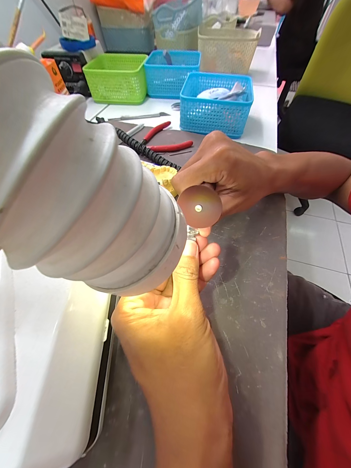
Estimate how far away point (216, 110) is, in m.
0.336
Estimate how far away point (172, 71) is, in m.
0.428
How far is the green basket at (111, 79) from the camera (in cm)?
44.8
